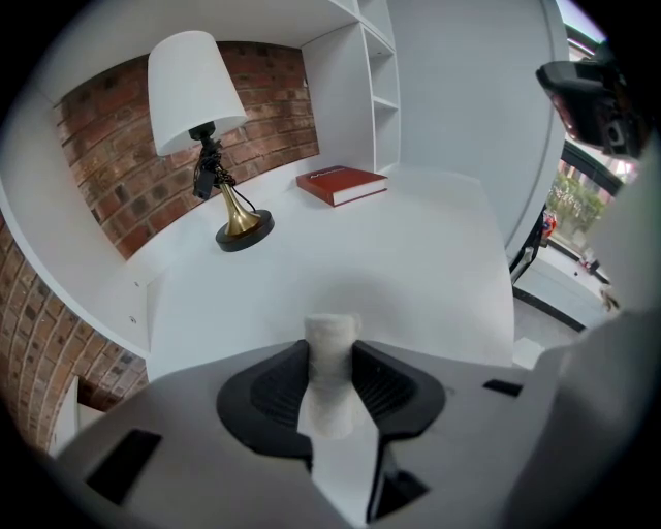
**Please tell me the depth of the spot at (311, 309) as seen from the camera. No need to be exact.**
around 7 inches

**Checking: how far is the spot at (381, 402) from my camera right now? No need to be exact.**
around 3 inches

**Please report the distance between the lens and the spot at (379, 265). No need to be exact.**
around 8 inches

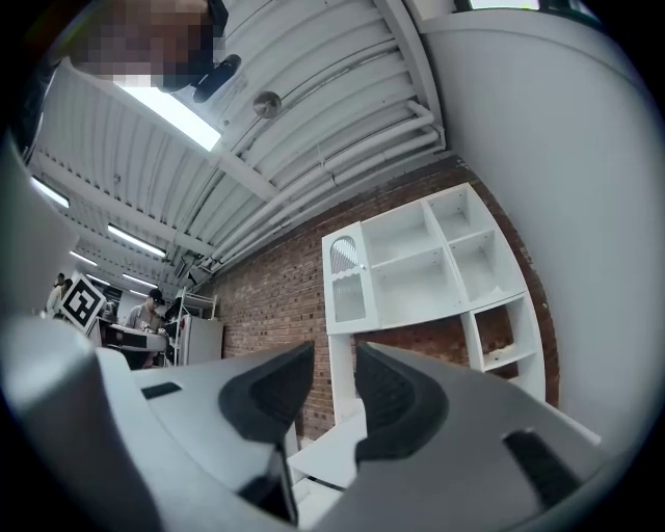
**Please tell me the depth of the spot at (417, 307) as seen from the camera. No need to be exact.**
around 35 inches

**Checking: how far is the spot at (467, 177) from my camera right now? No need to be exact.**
around 40 inches

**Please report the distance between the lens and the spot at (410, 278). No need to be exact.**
around 38 inches

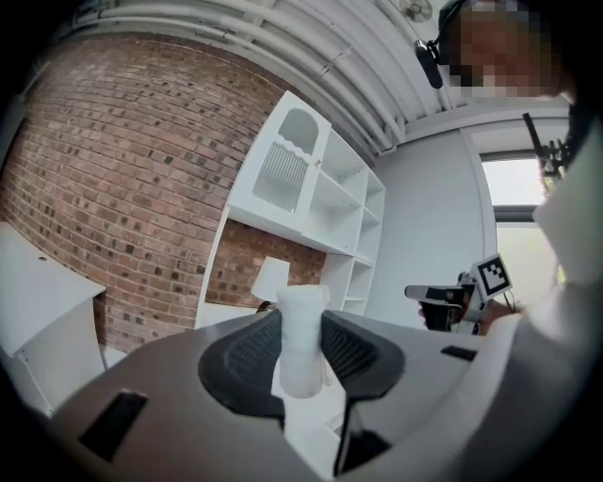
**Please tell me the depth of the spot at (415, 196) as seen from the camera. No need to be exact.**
around 46 inches

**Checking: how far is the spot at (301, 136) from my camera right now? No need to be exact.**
around 22 inches

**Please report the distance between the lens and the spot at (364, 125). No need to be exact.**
around 47 inches

